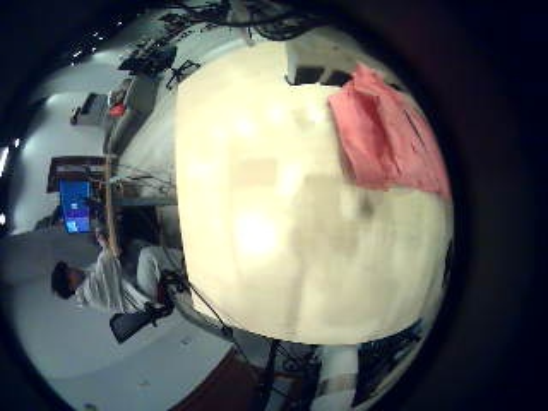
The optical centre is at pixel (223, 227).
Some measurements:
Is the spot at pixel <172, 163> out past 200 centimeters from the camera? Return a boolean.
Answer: false
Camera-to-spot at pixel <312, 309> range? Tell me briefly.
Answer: The spot at pixel <312, 309> sits 17.7 centimeters from the camera.
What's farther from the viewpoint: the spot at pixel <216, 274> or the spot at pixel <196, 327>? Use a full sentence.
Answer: In terms of distance to the camera, between the spot at pixel <216, 274> and the spot at pixel <196, 327> the larger belongs to the spot at pixel <196, 327>.
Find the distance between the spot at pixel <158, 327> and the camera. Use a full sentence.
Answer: The z-distance from the camera to the spot at pixel <158, 327> is 137.7 centimeters.
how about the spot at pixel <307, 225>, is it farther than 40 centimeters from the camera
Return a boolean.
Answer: false
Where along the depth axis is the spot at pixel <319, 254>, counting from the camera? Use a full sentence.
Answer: Looking through the camera, the spot at pixel <319, 254> is about 16.7 centimeters away.
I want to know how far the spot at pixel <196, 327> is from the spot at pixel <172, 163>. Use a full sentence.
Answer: The Euclidean distance from the spot at pixel <196, 327> to the spot at pixel <172, 163> measures 227.9 centimeters.
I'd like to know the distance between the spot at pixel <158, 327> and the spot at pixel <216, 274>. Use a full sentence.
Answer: Going straight from the spot at pixel <158, 327> to the spot at pixel <216, 274> covers 192.1 centimeters.
